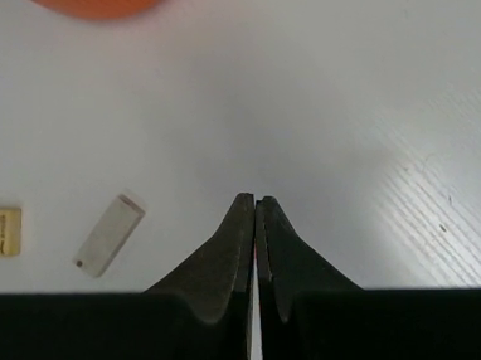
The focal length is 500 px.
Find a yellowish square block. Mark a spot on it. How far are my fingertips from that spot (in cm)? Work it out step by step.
Where the fingertips would meet: pixel (254, 206), depth ≈ 14.9 cm
Yellowish square block: pixel (0, 222), depth ≈ 34.0 cm
Ahead = object depth - fingertip depth = 34.0 - 14.9 = 19.1 cm
Right of the fingertips ≈ -17.9 cm
Down from the fingertips ≈ 3.9 cm
Distance = √(ahead² + right² + down²) = √(19.1² + (-17.9)² + 3.9²) = 26.5 cm
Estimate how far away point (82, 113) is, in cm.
34.5
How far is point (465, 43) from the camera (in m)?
0.300
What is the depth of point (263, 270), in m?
0.090
